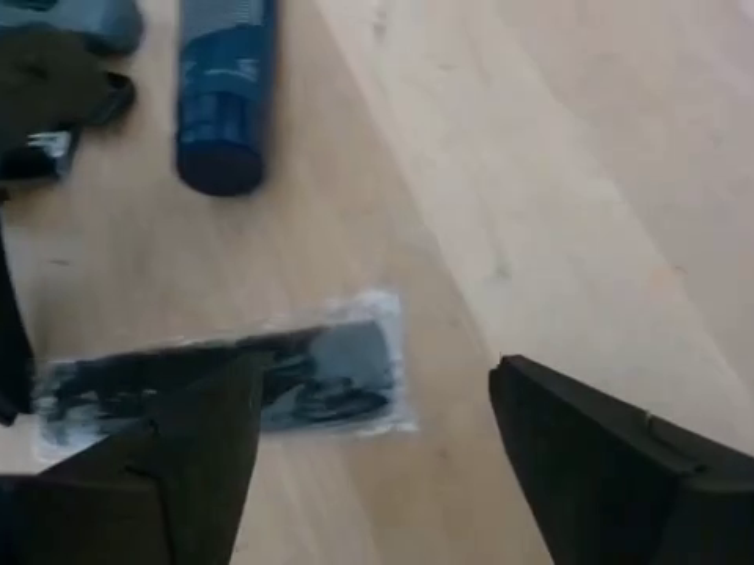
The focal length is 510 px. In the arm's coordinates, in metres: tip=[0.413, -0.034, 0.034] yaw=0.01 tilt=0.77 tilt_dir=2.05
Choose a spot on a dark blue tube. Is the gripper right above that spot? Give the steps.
Dark blue tube: pixel (226, 94)
Spot straight below the gripper: (418, 391)
Error right in the image ≈ -0.046 m
Error up in the image ≈ 0.088 m
Image right, in the arm's axes = (cos(yaw), sin(yaw)) = (cos(0.01), sin(0.01)) = (1.000, 0.010)
Image up, in the arm's axes = (-sin(yaw), cos(yaw)) = (-0.010, 1.000)
Move = error right × image right + error up × image up = -0.046 × (1.000, 0.010) + 0.088 × (-0.010, 1.000) = (-0.047, 0.088) m
Target = tip + move = (0.413, -0.034) + (-0.047, 0.088) = (0.366, 0.054) m
Distance to move = √((-0.047)² + 0.088²) = 0.100 m
Lined up (within 0.02 m)? 0.100 ≥ 0.02, so no
